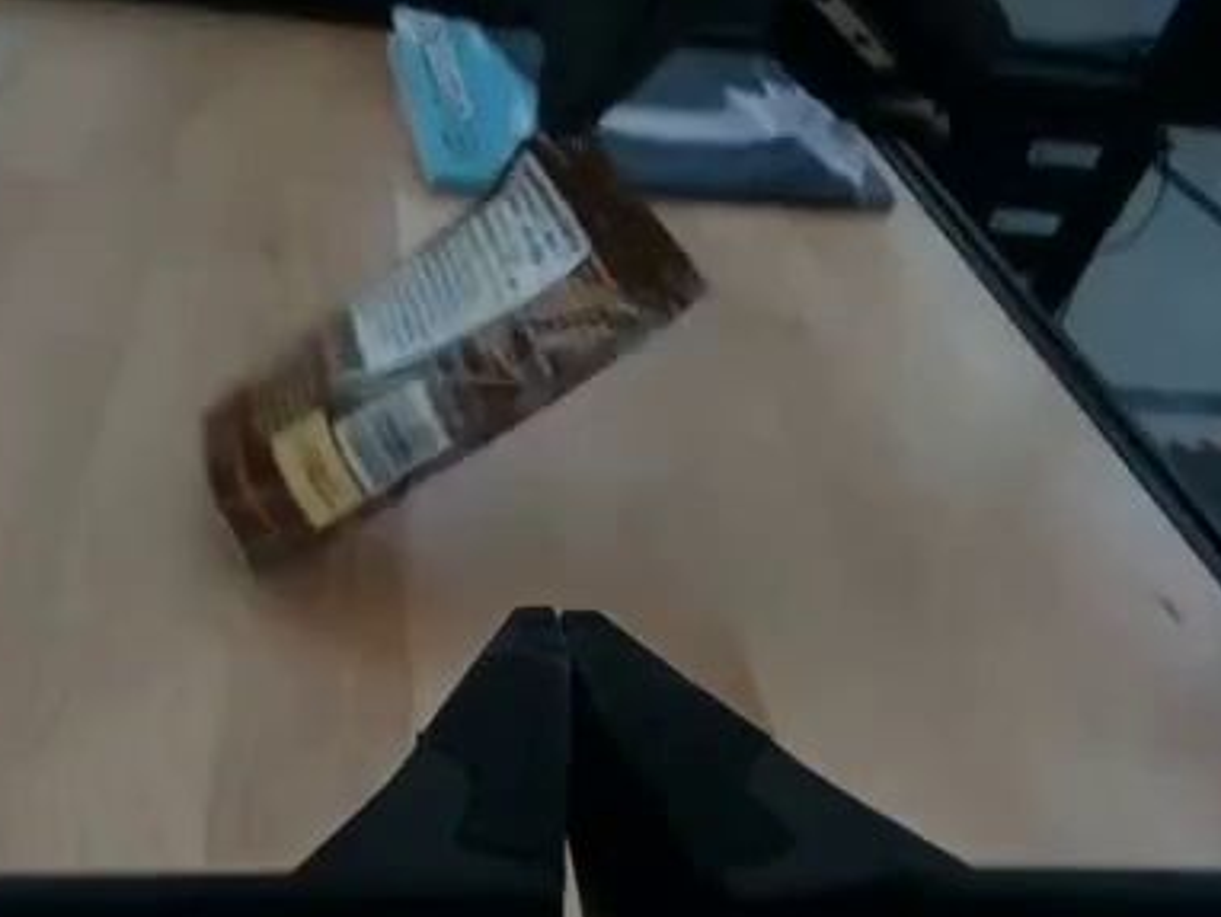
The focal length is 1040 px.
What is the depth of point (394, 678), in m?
0.24
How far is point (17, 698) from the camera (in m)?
0.23
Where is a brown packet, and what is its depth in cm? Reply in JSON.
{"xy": [551, 276], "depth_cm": 22.1}
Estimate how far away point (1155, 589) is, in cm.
30.5
